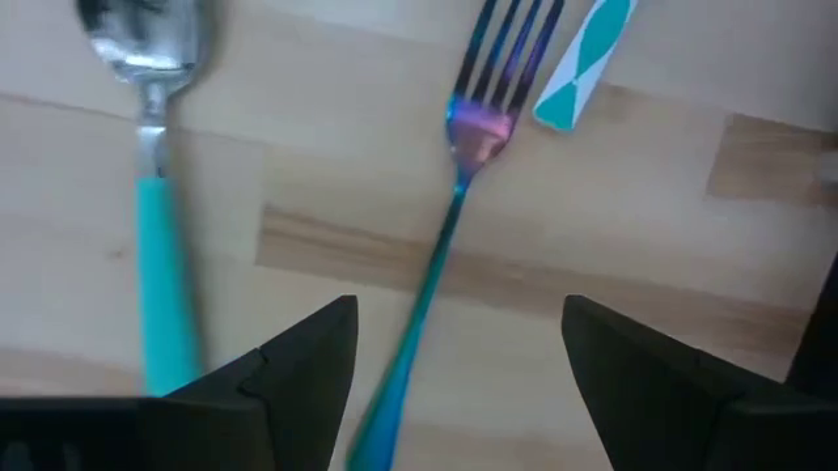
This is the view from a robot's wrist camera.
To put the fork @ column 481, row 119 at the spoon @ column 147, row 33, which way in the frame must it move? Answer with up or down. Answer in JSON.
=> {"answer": "up"}
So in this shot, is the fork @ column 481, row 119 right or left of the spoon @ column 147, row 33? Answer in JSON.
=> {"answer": "right"}
